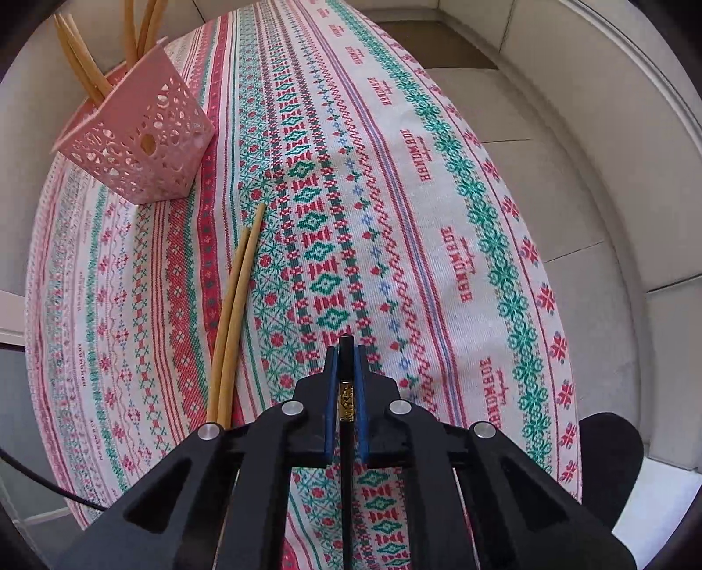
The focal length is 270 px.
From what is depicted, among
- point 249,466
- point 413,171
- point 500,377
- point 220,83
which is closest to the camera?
point 249,466

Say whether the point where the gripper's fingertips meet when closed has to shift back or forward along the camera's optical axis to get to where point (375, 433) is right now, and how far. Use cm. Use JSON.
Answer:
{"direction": "back", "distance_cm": 5.9}

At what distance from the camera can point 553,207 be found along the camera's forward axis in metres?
0.446

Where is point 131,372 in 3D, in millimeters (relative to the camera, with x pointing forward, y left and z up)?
(132, 143, -54)

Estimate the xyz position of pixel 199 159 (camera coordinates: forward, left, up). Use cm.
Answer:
(15.1, 10.1, 9.0)

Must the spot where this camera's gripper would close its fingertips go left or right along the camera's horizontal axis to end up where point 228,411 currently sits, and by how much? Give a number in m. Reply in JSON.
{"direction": "left", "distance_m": 0.061}

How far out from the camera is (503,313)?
0.370 feet

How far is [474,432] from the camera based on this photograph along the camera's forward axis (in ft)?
0.209

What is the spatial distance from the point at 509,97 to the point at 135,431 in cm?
96.8

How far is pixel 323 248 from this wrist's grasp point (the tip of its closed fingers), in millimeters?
58

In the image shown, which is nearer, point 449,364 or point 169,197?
point 449,364

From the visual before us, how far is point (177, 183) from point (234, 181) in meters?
0.043

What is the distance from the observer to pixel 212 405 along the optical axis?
0.389 ft

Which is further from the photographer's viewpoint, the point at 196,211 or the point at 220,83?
the point at 220,83

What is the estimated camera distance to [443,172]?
129 millimetres

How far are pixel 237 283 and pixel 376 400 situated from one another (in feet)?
0.291

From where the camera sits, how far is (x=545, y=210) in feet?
1.469

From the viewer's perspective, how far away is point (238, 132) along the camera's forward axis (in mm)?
153

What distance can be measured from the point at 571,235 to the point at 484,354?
54.5 centimetres

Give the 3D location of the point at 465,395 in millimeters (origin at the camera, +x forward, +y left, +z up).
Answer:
(108, -54, -48)

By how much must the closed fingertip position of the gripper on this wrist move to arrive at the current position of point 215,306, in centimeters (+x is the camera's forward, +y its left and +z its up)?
(0.2, 7.0, 2.8)

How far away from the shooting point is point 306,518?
0.343 feet

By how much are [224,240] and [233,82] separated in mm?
162

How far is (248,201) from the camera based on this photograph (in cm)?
14.0

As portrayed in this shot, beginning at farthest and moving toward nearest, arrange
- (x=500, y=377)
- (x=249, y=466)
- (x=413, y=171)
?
(x=413, y=171) > (x=500, y=377) > (x=249, y=466)

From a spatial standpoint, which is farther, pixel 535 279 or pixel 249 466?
pixel 535 279

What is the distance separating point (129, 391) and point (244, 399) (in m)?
0.098
